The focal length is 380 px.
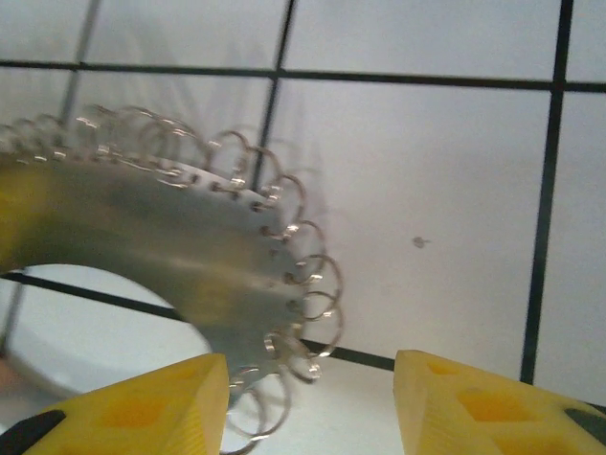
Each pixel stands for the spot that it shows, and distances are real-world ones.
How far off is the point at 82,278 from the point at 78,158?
0.170 feet

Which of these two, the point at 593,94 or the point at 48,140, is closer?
the point at 593,94

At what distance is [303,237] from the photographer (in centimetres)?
13.7

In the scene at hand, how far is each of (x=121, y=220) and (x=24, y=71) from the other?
102 mm

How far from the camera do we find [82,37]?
0.179m

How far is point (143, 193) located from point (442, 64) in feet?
0.408

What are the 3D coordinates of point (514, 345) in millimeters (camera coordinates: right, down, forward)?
(66, 36, 116)

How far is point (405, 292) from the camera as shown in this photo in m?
0.126

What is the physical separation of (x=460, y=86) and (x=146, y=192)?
0.125 meters

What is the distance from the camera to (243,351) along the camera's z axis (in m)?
0.134

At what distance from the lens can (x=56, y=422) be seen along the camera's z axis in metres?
0.061

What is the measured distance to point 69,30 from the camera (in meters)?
0.181

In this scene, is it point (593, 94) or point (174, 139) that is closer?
point (593, 94)

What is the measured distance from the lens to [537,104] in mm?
126

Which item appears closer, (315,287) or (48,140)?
(315,287)

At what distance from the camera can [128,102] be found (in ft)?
0.545

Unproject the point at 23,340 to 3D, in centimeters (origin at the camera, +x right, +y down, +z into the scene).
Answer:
(-11.9, 4.8, 15.8)

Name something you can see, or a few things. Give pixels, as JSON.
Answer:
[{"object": "keyring", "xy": [160, 238]}]
